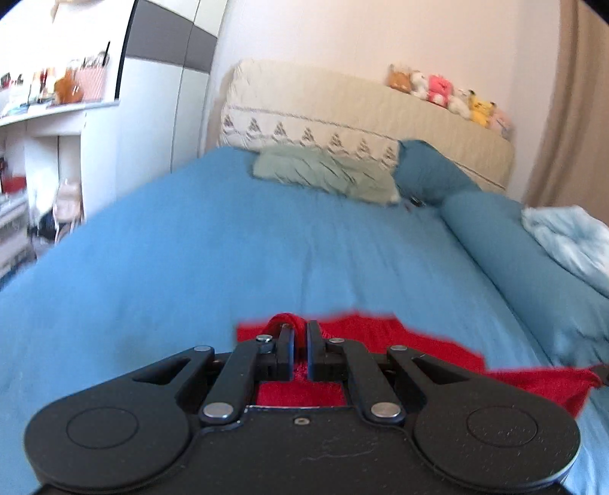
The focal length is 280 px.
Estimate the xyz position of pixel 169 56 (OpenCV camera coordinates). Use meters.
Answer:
(-0.575, -0.900, 0.862)

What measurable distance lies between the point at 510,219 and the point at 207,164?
123.0 cm

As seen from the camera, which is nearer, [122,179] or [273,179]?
[122,179]

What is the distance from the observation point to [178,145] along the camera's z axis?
123.6cm

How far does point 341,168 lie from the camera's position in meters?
1.167

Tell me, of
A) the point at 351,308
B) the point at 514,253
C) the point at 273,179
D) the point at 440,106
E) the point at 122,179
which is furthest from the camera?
the point at 440,106

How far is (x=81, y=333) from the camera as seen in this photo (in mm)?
320

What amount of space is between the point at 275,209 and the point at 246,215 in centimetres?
11.3

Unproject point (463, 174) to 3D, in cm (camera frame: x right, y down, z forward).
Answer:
(88.3, -51.2, 133.6)

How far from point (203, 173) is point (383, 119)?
97.1cm

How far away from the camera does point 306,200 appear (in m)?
1.011

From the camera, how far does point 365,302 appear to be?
1.842 ft

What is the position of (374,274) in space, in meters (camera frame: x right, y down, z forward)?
(0.167, 0.019, 0.663)

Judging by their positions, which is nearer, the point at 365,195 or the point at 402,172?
the point at 365,195

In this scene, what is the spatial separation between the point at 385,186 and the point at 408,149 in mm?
398

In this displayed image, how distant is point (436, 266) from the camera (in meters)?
0.770

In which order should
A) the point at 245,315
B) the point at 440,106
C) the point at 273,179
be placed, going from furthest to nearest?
the point at 440,106 → the point at 273,179 → the point at 245,315

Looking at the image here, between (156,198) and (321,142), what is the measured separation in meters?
0.960

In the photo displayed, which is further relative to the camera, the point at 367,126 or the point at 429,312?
the point at 367,126

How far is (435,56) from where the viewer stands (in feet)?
3.959

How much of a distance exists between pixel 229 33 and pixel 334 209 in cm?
130.6

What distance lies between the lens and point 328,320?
489 mm

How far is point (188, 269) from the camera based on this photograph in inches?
20.56
